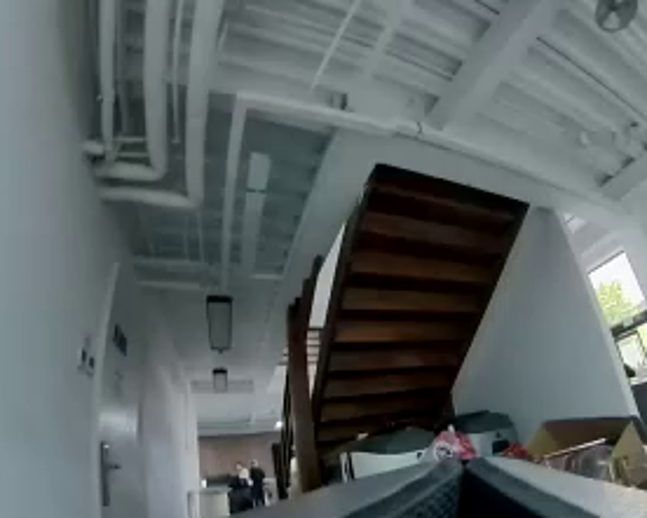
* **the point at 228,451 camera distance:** 5.80 metres.
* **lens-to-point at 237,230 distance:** 2.41 metres.
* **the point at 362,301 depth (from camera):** 2.45 metres.
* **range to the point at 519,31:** 1.21 metres.
